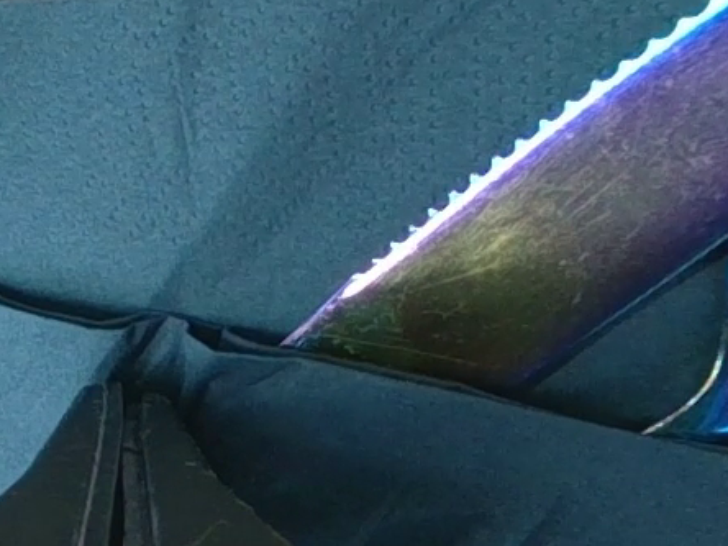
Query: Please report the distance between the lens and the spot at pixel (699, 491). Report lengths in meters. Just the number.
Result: 0.114
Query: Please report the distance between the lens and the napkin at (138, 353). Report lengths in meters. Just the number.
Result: 0.141
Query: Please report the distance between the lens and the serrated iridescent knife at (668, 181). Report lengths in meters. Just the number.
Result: 0.108
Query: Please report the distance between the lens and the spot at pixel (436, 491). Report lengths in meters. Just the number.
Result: 0.128
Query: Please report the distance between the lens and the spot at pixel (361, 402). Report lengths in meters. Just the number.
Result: 0.127
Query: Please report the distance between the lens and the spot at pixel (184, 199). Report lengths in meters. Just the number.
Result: 0.132
